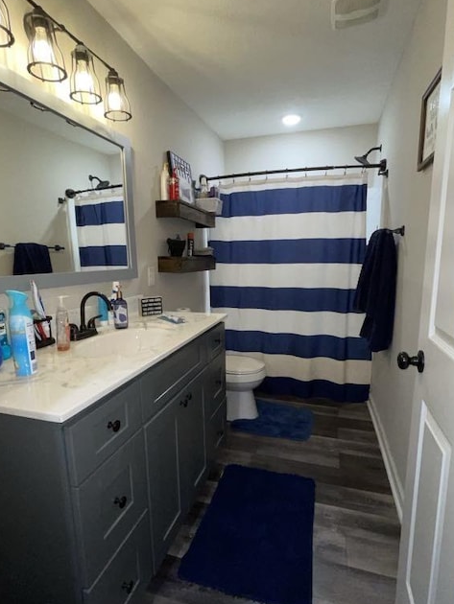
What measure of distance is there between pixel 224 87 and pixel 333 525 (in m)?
2.67

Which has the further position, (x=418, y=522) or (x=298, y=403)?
(x=298, y=403)

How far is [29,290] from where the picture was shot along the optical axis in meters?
1.27

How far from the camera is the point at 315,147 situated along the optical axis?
3.08 meters

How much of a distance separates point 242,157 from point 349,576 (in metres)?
3.20

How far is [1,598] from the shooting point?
905 millimetres

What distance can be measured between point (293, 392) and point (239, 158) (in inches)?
89.5

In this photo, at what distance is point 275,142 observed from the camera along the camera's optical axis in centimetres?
315

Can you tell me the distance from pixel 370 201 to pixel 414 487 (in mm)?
2391

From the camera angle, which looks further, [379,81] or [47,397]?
[379,81]

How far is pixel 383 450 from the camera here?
2076 mm

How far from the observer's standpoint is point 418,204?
161 cm

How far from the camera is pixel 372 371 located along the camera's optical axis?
2714 mm

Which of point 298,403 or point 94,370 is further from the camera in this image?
point 298,403

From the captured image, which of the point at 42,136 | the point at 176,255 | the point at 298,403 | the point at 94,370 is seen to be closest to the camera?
the point at 94,370

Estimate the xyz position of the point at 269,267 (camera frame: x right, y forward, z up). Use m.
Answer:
(0.37, 2.95, 0.29)

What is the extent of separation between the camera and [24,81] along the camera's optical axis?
3.99 feet

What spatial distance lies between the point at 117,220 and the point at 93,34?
0.83 m

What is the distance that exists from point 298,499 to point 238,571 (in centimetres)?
51

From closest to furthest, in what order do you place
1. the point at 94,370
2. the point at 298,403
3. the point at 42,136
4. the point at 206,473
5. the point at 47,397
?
the point at 47,397 < the point at 94,370 < the point at 42,136 < the point at 206,473 < the point at 298,403

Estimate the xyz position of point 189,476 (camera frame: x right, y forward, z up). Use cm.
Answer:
(-17, 149, -81)

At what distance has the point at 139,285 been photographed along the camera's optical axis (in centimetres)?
199

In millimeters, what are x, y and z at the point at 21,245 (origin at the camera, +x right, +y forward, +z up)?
(-777, 1248, 208)
